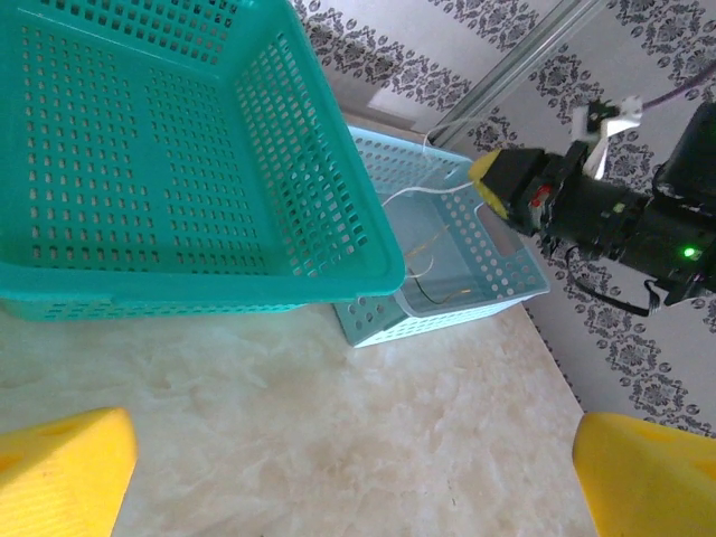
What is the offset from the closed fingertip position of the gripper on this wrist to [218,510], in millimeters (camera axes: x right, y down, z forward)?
(-80, 109, 168)

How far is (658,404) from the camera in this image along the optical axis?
0.605 meters

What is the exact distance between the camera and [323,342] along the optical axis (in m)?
0.380

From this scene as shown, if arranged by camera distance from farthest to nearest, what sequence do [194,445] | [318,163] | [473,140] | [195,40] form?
[473,140] → [195,40] → [318,163] → [194,445]

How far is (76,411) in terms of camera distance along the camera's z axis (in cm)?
24.3

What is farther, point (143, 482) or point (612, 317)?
point (612, 317)

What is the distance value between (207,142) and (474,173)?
0.252 m

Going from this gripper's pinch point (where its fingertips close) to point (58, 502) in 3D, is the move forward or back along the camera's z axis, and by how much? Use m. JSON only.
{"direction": "back", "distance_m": 0.021}

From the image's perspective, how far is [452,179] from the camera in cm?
60.8

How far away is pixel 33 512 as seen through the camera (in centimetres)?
6.7

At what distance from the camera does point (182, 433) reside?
27.2 cm

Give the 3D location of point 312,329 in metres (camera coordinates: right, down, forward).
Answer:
(-0.033, 0.049, 0.380)

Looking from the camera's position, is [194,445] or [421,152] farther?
[421,152]

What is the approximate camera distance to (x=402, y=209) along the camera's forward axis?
0.575 meters

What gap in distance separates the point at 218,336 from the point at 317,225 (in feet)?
0.391

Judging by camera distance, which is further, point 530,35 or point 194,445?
point 530,35

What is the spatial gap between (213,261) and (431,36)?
470 mm

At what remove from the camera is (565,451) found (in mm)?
523

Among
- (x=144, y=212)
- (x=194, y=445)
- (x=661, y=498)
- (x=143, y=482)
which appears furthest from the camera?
(x=144, y=212)

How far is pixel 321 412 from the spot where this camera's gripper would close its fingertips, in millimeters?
261

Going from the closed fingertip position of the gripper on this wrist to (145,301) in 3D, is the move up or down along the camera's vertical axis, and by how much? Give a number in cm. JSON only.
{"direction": "up", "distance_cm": 2.2}

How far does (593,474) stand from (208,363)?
264mm

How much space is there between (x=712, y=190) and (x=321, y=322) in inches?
11.72

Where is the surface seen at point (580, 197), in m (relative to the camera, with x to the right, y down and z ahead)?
(0.183, -0.060, 0.348)

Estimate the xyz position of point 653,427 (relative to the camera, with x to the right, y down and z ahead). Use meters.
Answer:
(0.058, 0.030, 0.083)

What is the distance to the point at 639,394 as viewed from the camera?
0.621 meters

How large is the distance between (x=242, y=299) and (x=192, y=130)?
255mm
